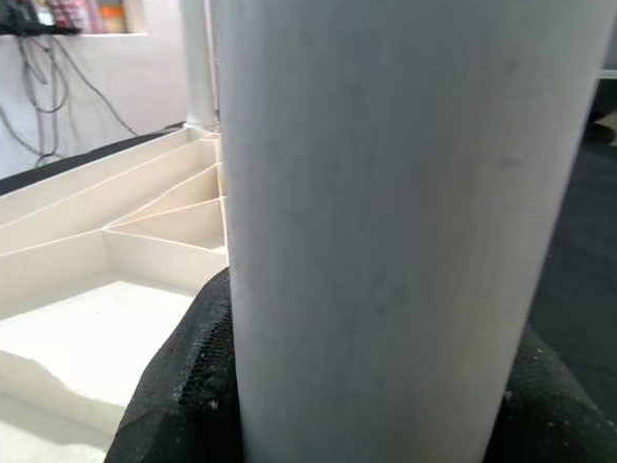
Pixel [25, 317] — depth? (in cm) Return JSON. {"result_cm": 26.1}
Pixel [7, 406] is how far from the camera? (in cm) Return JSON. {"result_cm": 20.0}
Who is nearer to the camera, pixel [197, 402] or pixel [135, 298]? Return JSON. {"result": "pixel [197, 402]"}
